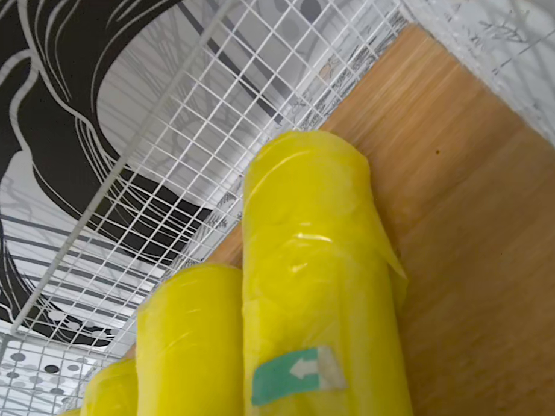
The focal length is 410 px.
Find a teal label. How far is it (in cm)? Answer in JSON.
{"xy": [306, 369], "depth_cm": 10.0}
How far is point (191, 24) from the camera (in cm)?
26.7
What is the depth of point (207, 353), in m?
0.15
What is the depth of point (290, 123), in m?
0.27
